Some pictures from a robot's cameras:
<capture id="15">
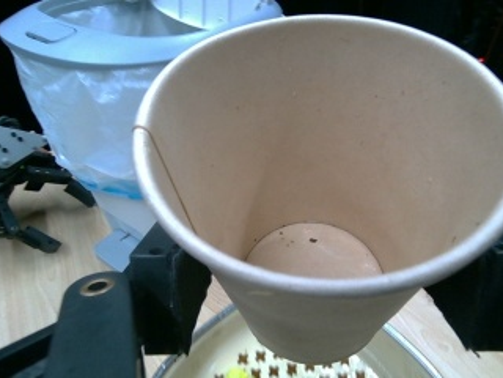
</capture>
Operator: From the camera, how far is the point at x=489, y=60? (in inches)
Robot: Around 68.3 inches.
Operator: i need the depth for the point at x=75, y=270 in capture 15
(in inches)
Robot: Around 15.8 inches.
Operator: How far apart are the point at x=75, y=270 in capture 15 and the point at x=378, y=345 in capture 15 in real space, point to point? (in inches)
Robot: Around 13.3 inches.
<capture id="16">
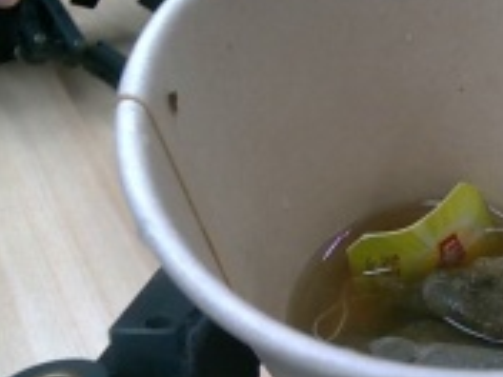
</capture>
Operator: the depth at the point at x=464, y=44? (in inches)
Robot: Around 4.0 inches.
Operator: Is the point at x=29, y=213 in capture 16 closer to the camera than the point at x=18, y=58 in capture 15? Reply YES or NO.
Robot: NO.
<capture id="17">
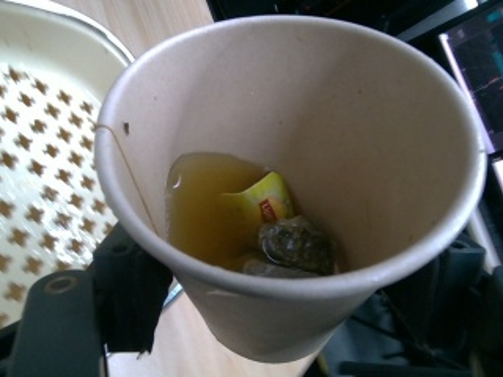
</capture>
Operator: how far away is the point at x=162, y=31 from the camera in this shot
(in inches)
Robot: Around 15.5 inches.
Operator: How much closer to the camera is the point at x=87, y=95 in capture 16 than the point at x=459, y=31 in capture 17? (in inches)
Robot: 43.8 inches.
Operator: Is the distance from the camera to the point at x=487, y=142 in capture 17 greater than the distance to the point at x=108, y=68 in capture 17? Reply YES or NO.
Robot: YES.
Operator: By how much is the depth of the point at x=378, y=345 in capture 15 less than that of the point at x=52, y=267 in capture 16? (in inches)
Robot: 5.7 inches.
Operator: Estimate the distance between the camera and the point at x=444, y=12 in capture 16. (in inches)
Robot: Around 3.8 inches.
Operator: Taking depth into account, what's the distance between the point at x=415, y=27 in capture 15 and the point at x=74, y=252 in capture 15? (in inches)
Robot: Around 66.4 inches.
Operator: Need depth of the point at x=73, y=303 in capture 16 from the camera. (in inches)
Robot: Around 12.7 inches.
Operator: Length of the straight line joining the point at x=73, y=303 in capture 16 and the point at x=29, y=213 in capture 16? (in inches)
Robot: Around 3.1 inches.
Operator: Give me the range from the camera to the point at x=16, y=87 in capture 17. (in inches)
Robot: Around 5.8 inches.
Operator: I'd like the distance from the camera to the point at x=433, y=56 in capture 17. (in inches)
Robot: Around 65.5 inches.
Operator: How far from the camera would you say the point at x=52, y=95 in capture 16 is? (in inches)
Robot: Around 18.2 inches.
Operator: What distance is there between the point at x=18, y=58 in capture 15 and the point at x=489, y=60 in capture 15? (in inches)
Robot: Around 85.2 inches.
